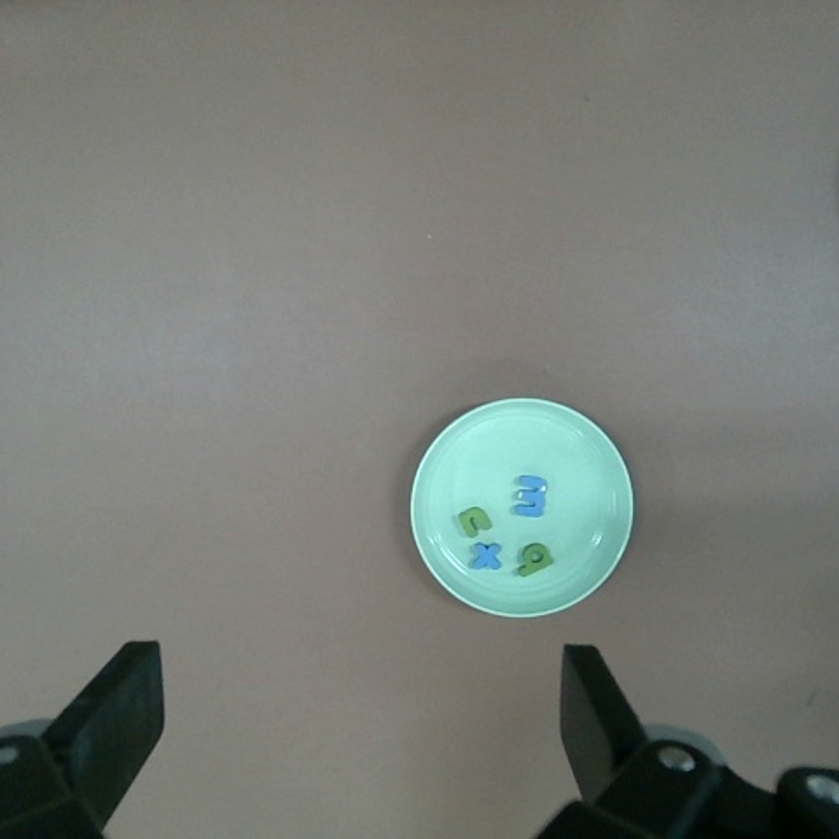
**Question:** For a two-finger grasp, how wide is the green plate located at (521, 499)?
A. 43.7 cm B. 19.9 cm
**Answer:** B

